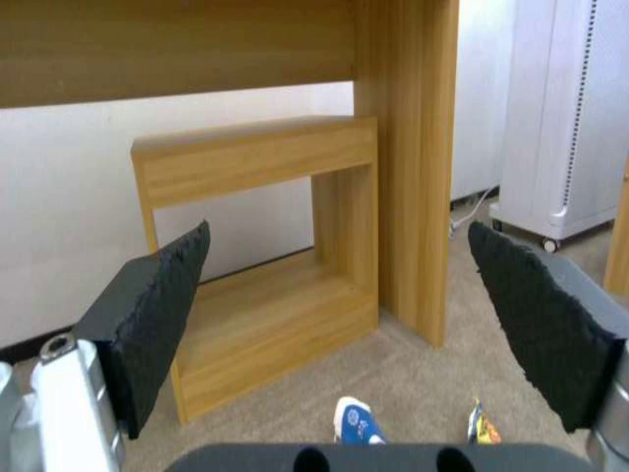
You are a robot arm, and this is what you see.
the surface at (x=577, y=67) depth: 1082 millimeters
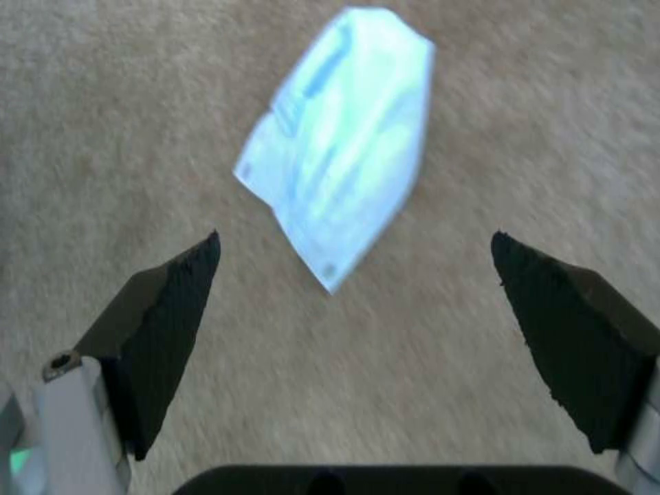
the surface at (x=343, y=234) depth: 178 millimeters
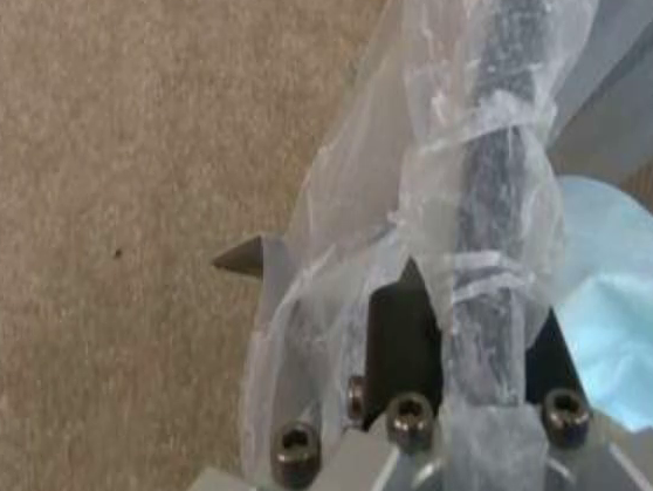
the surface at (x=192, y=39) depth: 441 millimeters
